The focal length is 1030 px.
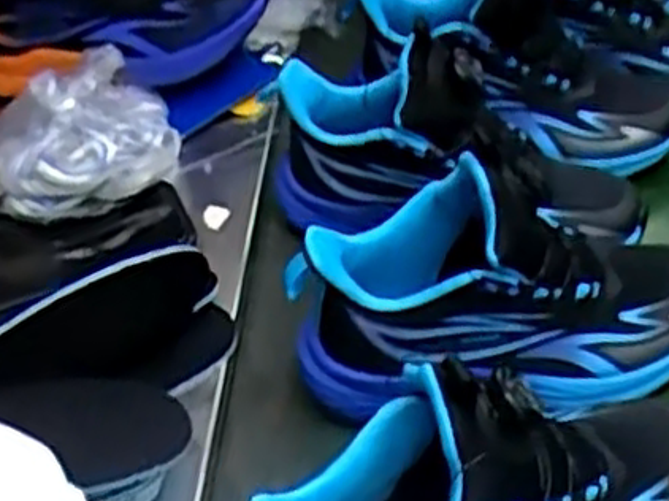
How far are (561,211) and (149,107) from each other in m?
0.30

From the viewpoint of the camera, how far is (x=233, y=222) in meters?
0.70

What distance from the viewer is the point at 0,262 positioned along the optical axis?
0.73 metres

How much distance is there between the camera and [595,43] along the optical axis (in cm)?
74.5

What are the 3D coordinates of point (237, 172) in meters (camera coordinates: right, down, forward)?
(-0.069, -0.055, 0.731)

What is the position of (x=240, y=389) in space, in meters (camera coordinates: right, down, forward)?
(-0.056, 0.082, 0.610)

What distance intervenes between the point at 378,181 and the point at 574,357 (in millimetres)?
166

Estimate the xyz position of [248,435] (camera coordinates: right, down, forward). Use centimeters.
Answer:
(-5.0, 10.7, 59.5)

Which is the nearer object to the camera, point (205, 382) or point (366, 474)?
point (366, 474)

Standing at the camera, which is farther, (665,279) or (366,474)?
(665,279)

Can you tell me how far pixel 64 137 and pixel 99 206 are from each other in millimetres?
53

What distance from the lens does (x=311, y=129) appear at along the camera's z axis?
648 mm

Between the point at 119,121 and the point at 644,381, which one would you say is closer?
the point at 644,381

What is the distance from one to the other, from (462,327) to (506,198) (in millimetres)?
70

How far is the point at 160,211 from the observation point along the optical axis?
710 mm

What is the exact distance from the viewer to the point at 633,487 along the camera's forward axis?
1.524ft

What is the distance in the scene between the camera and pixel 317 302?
541 millimetres

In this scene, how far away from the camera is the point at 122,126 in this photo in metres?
0.70

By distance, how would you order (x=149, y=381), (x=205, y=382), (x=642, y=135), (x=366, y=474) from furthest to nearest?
(x=642, y=135)
(x=205, y=382)
(x=149, y=381)
(x=366, y=474)

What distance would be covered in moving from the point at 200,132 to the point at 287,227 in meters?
0.12

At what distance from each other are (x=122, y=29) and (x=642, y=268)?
15.81 inches

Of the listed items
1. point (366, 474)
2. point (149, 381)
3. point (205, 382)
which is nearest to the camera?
point (366, 474)

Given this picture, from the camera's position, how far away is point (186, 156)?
2.493 feet
